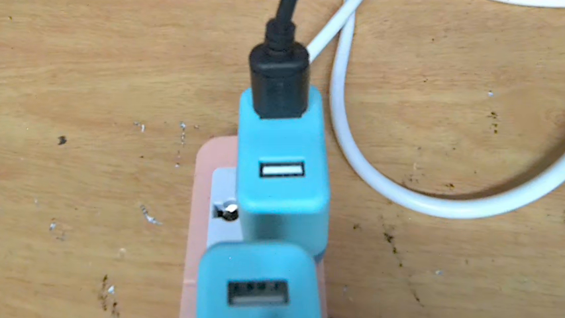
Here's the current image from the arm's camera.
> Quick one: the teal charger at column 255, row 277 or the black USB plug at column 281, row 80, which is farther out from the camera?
the black USB plug
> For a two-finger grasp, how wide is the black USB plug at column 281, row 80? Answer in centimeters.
1.5 centimeters
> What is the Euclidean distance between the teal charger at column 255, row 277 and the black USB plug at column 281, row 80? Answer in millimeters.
47 millimeters
